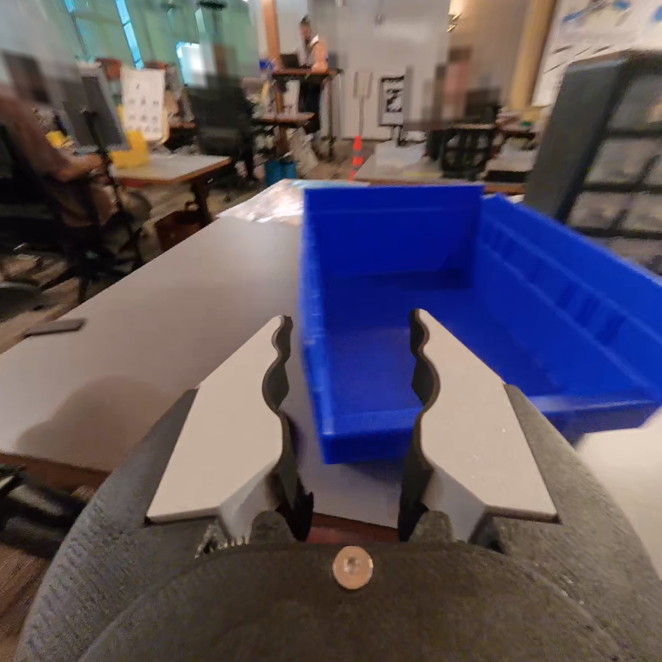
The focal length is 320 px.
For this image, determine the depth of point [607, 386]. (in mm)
Point [607, 386] is at a depth of 206 mm.
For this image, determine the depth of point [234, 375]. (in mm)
Point [234, 375] is at a depth of 98 mm.
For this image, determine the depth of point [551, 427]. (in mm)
Point [551, 427] is at a depth of 74 mm.
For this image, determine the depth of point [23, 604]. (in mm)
Point [23, 604] is at a depth of 858 mm.
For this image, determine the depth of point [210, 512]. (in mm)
Point [210, 512] is at a depth of 62 mm.
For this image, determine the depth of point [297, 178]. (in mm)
Point [297, 178] is at a depth of 4385 mm.
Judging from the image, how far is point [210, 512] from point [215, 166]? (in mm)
In the real scene, point [210, 512] and point [215, 166] are separated by 2751 mm, point to point.
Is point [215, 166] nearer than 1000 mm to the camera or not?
Nope.
